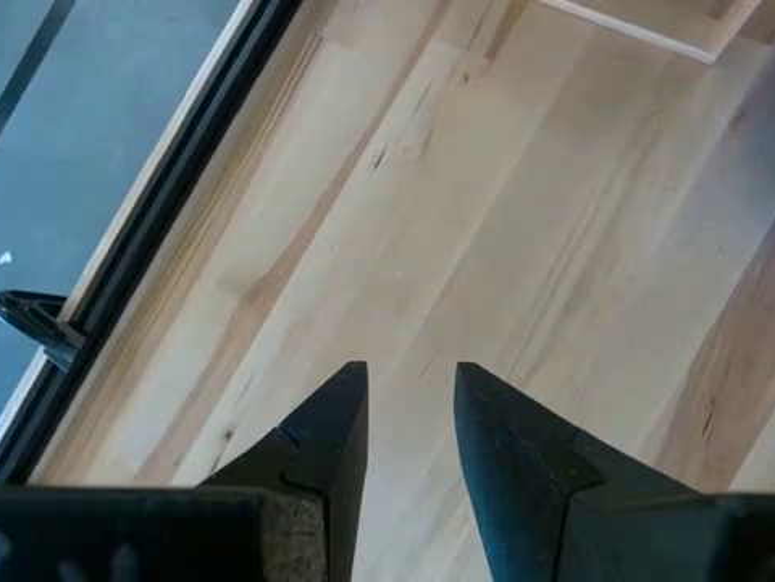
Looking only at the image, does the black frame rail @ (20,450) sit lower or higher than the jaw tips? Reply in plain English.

The black frame rail @ (20,450) is lower in the image.

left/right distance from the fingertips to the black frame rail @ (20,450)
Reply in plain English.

The side-to-side move that centers the gripper on the black frame rail @ (20,450) is 0.248 metres left.

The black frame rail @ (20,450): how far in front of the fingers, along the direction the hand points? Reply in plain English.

The along-axis distance from the fingertips to the black frame rail @ (20,450) works out to 0.196 metres.

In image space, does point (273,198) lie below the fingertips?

No.

